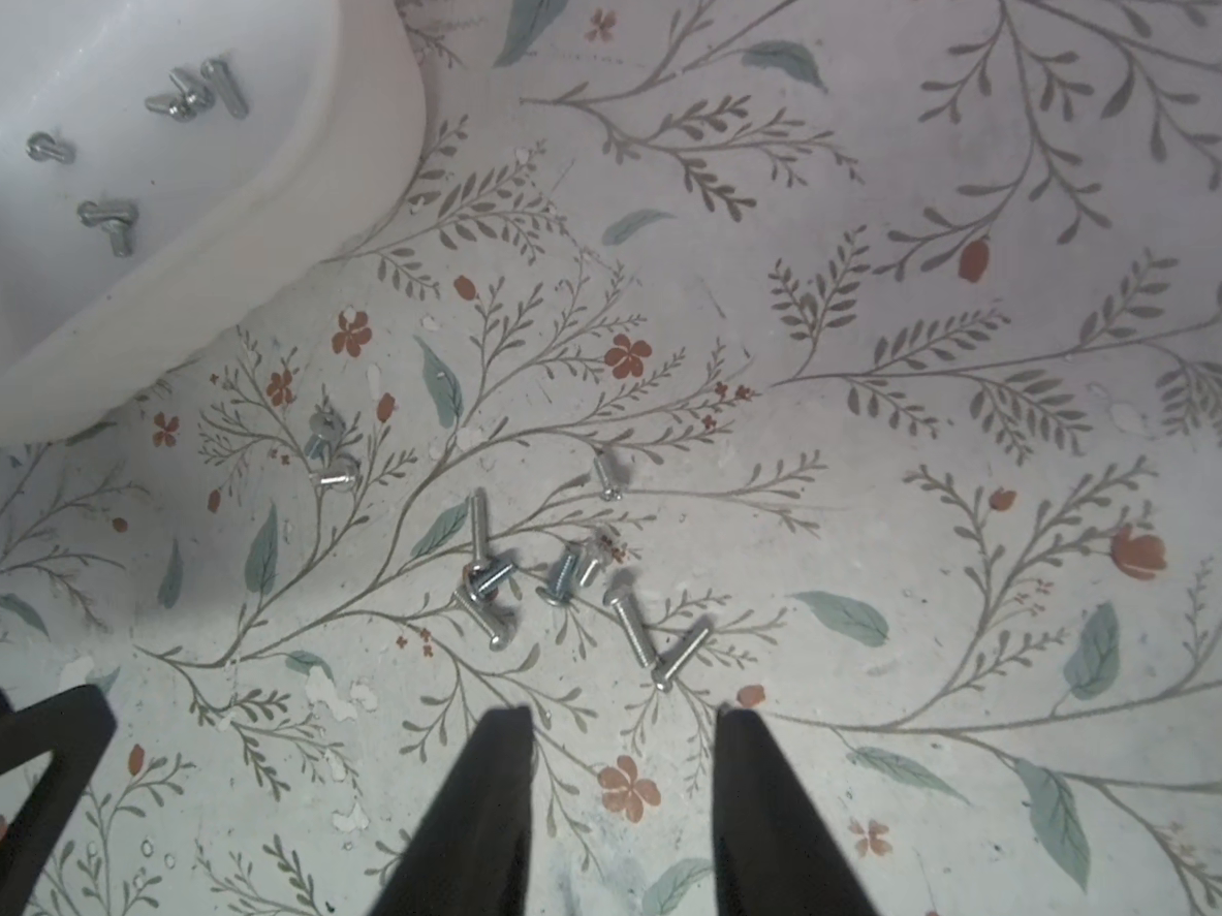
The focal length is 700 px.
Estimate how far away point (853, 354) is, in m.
0.20
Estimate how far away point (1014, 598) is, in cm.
18.4
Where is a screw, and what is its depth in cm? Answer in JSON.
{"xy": [699, 634], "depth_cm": 20.5}
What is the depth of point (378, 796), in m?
0.24
